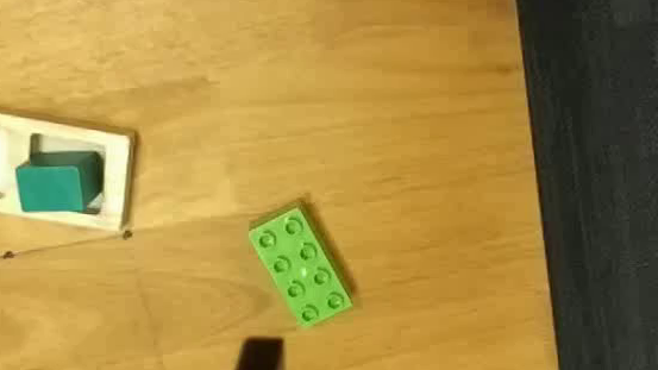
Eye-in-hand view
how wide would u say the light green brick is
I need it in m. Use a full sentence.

In reality, the light green brick is 0.036 meters wide.

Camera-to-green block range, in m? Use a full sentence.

The camera is separated from the green block by 0.439 meters.

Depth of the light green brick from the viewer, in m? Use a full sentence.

From the lens, the light green brick is about 0.475 meters away.

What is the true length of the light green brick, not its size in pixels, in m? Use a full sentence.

A ruler laid along the light green brick would read about 0.068 meters.

